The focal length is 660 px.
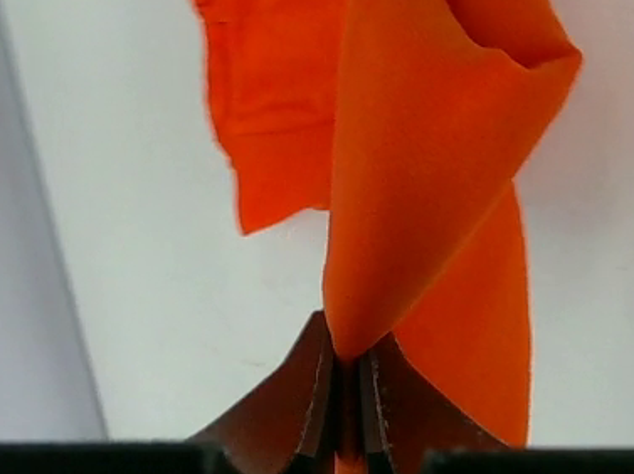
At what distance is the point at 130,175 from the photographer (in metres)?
0.516

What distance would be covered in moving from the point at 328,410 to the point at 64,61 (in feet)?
1.563

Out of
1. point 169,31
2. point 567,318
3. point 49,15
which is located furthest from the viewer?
point 49,15

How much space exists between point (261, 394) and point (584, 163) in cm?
26.4

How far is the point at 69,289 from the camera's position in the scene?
0.638 meters

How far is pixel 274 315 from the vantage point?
1.604 ft

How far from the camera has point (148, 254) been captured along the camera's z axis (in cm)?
54.3

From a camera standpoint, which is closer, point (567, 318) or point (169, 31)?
point (567, 318)

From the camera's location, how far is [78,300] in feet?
2.085

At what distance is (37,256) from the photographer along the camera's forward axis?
0.642 metres

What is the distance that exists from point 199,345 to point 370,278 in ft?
1.460

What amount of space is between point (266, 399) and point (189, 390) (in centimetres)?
52.9

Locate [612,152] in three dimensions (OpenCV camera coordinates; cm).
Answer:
(14.0, -4.0, 30.4)

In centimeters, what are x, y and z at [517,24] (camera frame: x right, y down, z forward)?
(7.0, -7.4, 22.6)

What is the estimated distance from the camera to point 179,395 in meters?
0.610

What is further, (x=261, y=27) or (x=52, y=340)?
(x=52, y=340)

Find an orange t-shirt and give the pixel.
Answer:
(387, 86)

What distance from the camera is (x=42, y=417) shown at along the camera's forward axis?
706 mm
